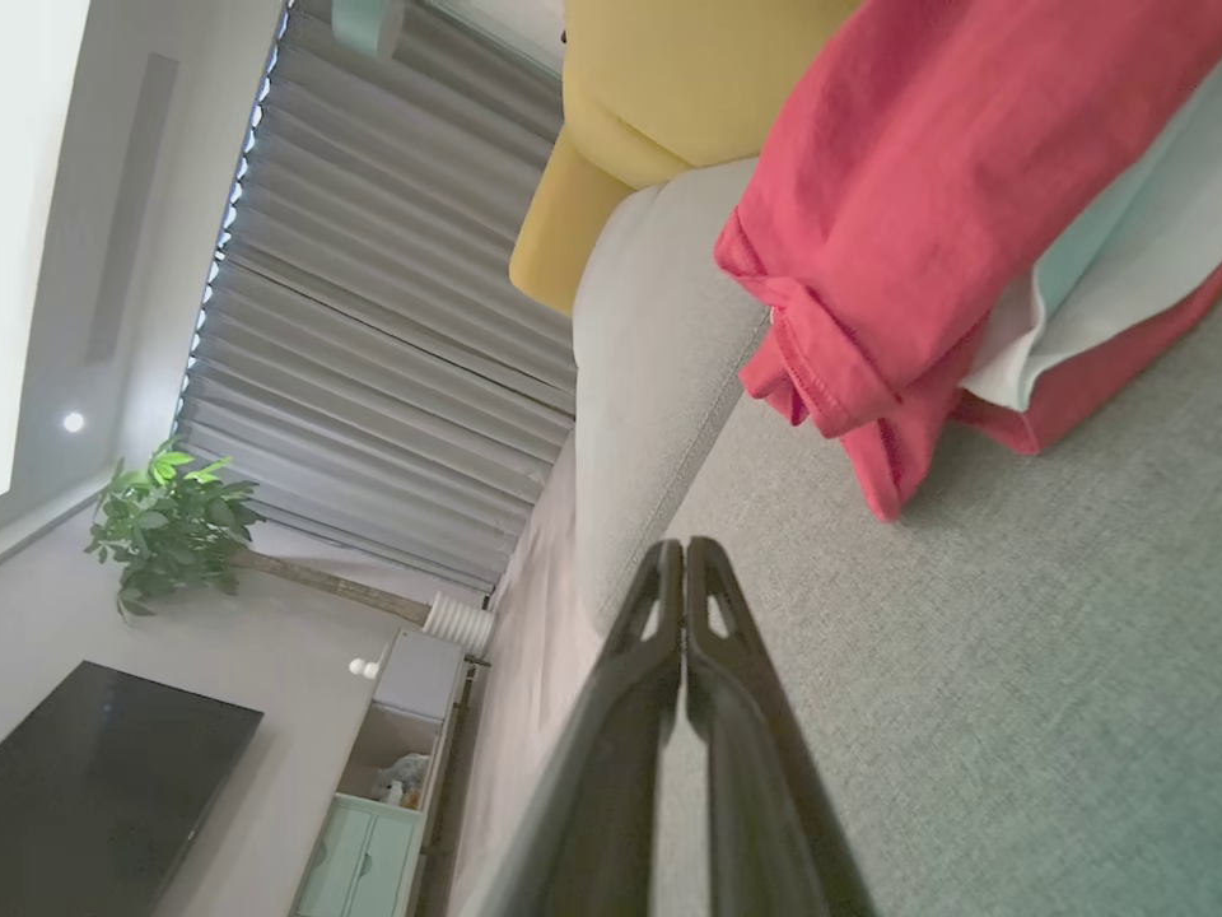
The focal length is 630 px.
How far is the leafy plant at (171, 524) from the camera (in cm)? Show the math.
Real span ~ 72.5 cm
Opposite edges: (88, 545), (247, 505)
Span in pixels = sqrt((247 - 88)**2 + (545 - 505)**2) = 164 px
Depth = focal length * real span / span in pixels = 630 * 72.5 / 164 = 278.5 cm
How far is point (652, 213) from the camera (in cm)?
134.7
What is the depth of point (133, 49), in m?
2.412
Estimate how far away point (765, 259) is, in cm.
24.7
